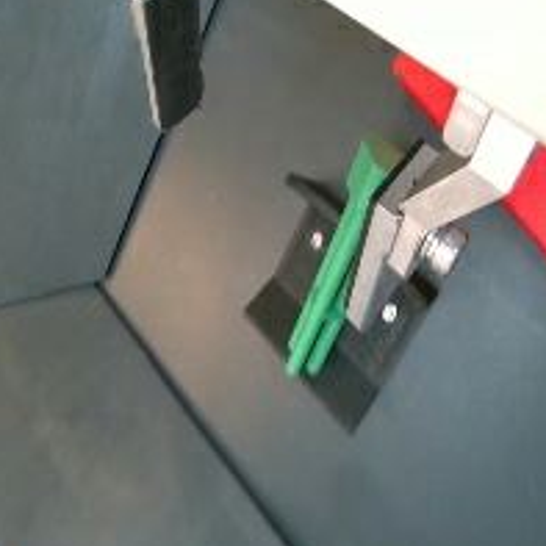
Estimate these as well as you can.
What distance is the surface at (541, 156) from the camera at?
(A) 0.653 m (B) 0.178 m (C) 0.424 m (D) 0.275 m
(D) 0.275 m
What distance is the surface at (9, 131) from the camera at?
(A) 0.099 m (B) 0.203 m (C) 0.416 m
(C) 0.416 m
What distance is the surface at (403, 303) from the camera at?
(A) 0.355 m (B) 0.776 m
(A) 0.355 m
What distance is the surface at (42, 54) from the camera at?
(A) 0.398 m (B) 0.279 m (C) 0.568 m
(A) 0.398 m
What distance is the surface at (40, 339) from the camera at?
(A) 0.893 m (B) 0.469 m
(B) 0.469 m
